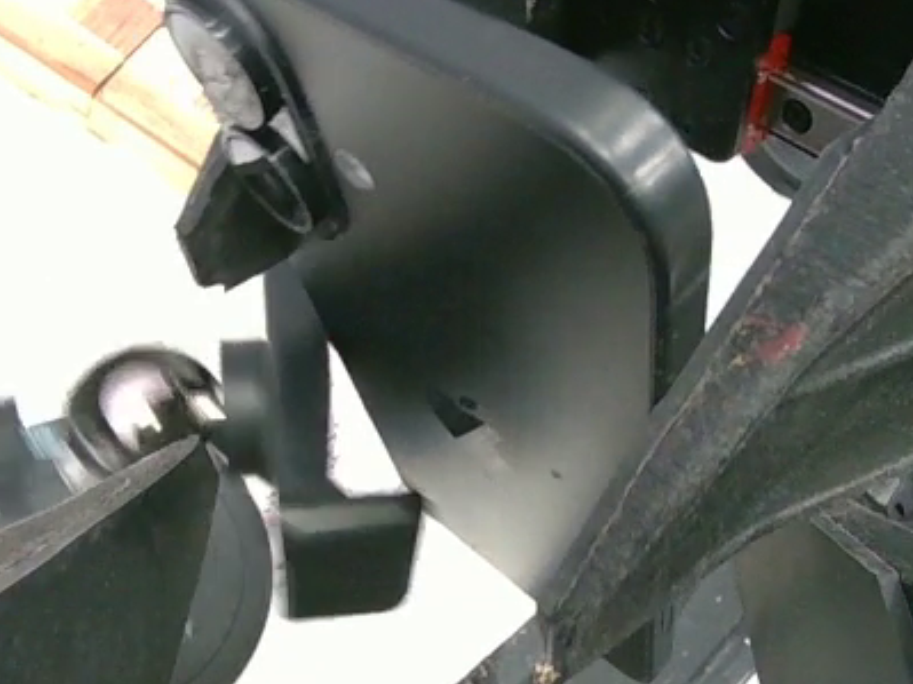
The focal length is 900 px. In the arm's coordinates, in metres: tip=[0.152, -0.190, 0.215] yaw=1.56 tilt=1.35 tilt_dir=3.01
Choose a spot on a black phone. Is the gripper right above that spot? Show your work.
Black phone: at (506, 271)
Where the gripper would land: (466, 464)
Gap right in the picture ≈ -0.025 m (measured in the arm's xy plane; from this camera angle, the point appears right of the landing spot)
Gap up in the picture ≈ -0.002 m
Picture right, in the arm's axes = (cos(yaw), sin(yaw)) = (cos(1.56), sin(1.56)) = (0.011, 1.000)
Picture up, in the arm's axes = (-sin(yaw), cos(yaw)) = (-1.000, 0.011)
Move = gap right × picture right + gap up × picture up = -0.025 × (0.011, 1.000) + (-0.002) × (-1.000, 0.011) = (0.002, -0.025) m
Target = tip + move = (0.152, -0.190) + (0.002, -0.025) = (0.154, -0.215) m
Length of the move = √(0.002² + (-0.025)²) = 0.025 m
Lined up (within 0.02 m)? 0.025 ≥ 0.02, so no
